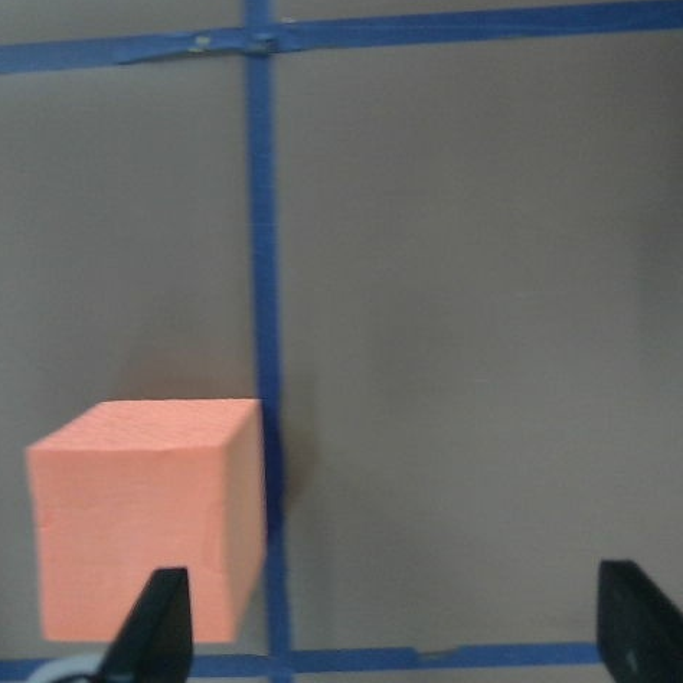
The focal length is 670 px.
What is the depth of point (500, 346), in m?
0.276
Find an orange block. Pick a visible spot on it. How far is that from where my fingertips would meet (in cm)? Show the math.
Where the fingertips would meet: at (389, 578), depth ≈ 16.0 cm
Orange block: at (143, 487), depth ≈ 21.8 cm
Ahead = object depth − fingertip depth = 21.8 − 16.0 = 5.8 cm
Right of the fingertips ≈ -7.6 cm
Down from the fingertips ≈ -0.9 cm
Distance = √(ahead² + right² + down²) = √(5.8² + (-7.6)² + (-0.9)²) = 9.6 cm
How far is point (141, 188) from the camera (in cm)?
26.7
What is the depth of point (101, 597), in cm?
22.5
